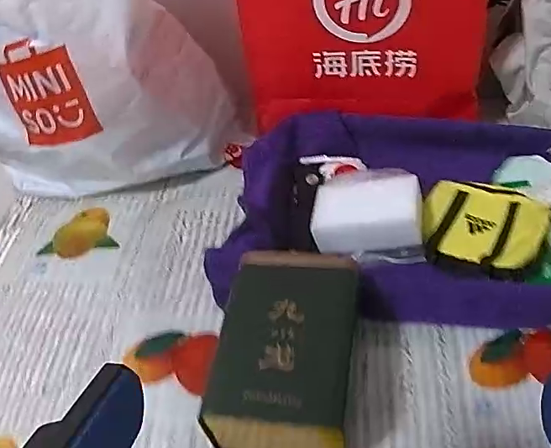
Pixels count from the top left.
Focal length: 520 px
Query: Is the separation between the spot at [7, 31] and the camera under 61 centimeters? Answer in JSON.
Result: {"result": true}
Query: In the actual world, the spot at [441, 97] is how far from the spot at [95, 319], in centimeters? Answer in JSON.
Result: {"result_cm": 36.7}
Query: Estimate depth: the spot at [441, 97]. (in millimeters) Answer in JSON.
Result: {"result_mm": 466}
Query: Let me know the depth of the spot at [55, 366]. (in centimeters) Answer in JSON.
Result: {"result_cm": 35.8}
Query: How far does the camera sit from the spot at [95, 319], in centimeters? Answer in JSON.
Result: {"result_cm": 38.8}
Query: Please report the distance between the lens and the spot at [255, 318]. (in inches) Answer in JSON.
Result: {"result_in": 11.7}
